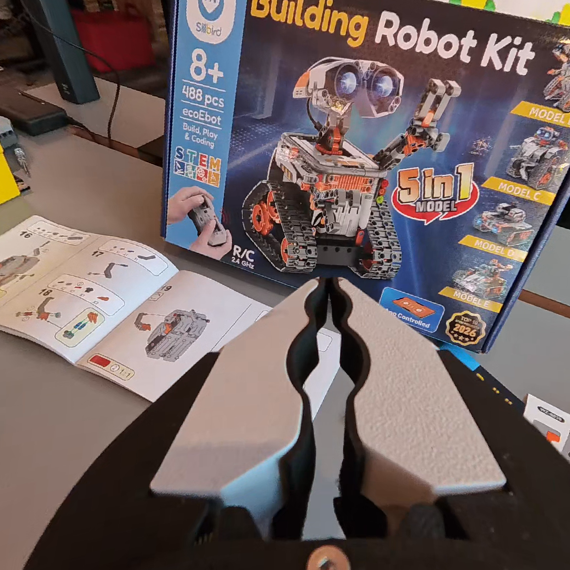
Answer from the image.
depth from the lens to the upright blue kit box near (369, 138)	27.7 cm.
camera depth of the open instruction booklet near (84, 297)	33.6 cm.
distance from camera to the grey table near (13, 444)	26.6 cm.
